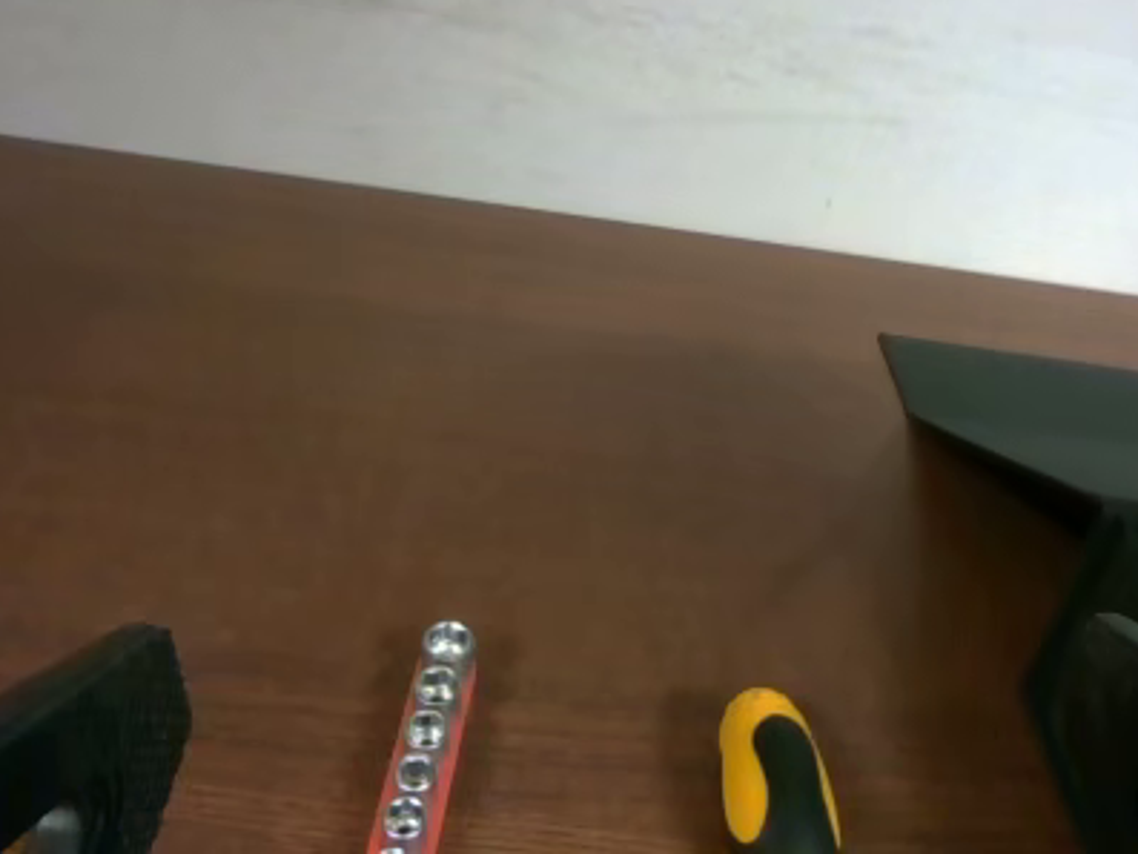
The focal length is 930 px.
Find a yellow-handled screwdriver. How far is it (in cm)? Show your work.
Location: (778, 783)
Opposite edges: (722, 775), (825, 768)
Span in the image = sqrt((825 - 722)^2 + (775 - 768)^2) = 103 px
Actual span: about 2.8 cm
Depth = focal length * actual span / span in the image = 930 * 2.8 / 103 = 25.3 cm
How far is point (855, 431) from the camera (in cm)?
45.2
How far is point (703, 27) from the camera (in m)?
0.571
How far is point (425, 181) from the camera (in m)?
0.620
